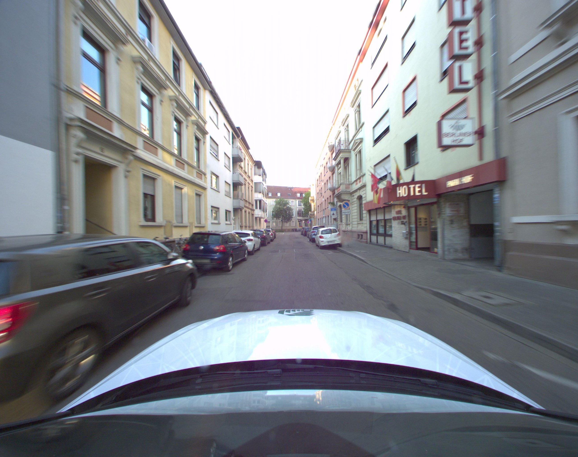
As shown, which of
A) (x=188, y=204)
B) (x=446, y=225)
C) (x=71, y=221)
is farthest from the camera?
(x=188, y=204)

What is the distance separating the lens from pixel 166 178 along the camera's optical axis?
1075 cm

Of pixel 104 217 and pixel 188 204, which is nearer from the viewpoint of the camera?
pixel 104 217

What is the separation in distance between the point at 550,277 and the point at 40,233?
38.4 feet

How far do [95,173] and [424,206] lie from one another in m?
14.1

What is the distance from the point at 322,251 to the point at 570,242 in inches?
411

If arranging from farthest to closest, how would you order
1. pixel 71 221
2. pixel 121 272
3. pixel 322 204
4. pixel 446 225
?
1. pixel 322 204
2. pixel 446 225
3. pixel 71 221
4. pixel 121 272

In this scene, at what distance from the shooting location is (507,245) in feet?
19.5

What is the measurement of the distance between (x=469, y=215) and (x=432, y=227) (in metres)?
1.32

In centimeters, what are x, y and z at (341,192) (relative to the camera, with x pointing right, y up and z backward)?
(455, 325, -2038)

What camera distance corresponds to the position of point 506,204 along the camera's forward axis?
234 inches

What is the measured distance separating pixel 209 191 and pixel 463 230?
15.4 m

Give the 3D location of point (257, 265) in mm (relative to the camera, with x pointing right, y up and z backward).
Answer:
(-1505, -1592, -9128)

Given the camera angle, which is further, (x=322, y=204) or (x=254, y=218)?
(x=322, y=204)

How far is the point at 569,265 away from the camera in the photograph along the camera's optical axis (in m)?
4.43

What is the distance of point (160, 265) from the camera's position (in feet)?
12.1

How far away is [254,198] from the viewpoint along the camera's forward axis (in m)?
36.1

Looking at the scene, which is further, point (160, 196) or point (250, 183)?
point (250, 183)

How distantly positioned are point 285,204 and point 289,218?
4753 mm

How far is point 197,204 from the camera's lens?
14.6 metres

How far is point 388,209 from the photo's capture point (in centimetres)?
1329

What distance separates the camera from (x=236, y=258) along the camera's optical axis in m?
9.23

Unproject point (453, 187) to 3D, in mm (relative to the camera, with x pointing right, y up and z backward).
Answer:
(5542, 1366, -7453)
